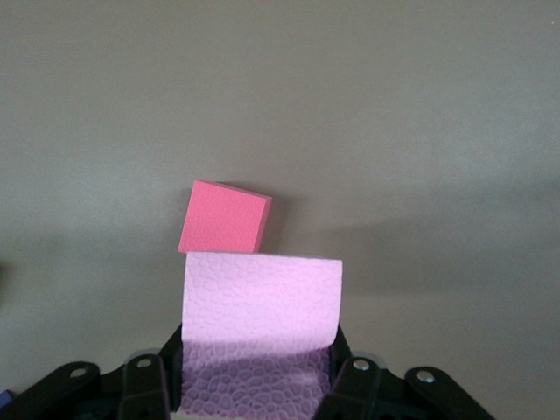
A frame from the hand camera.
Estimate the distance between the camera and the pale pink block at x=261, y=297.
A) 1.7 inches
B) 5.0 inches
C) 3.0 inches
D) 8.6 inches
B)

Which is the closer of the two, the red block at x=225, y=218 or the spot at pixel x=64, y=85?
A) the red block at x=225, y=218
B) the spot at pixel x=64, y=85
A)

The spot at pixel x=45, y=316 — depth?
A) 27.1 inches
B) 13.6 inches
B)

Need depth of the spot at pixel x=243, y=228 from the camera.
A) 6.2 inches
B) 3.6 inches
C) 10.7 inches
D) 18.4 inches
C)

